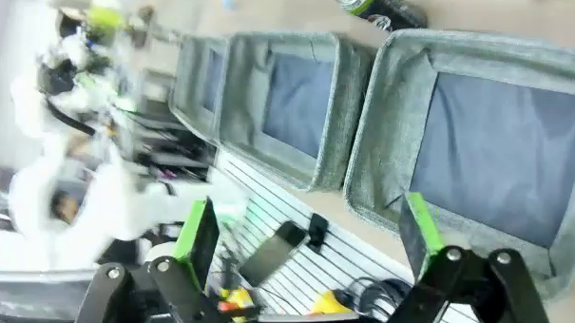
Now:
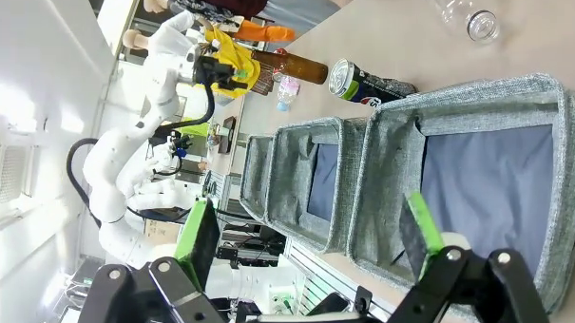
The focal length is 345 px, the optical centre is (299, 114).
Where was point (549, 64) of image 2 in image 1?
out of view
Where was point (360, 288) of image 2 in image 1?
[312, 212]
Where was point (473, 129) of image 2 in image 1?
[501, 79]
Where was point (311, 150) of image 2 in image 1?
[269, 61]
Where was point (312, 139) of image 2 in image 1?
[271, 47]
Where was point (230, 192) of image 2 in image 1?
[146, 90]
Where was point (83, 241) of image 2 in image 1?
out of view
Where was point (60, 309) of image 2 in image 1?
out of view
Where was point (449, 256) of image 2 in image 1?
on the gripper
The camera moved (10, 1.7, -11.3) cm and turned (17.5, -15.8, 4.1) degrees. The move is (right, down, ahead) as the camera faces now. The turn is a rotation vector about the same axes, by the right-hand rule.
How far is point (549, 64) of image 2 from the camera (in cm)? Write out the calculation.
Same point in image 1: out of view, so can't triangulate
Depth by eye ≈ 30.1 cm
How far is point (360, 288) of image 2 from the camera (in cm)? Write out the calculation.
Same point in image 1: (312, 212)
Lens distortion: too large to triangulate
Depth by eye ≈ 72.6 cm
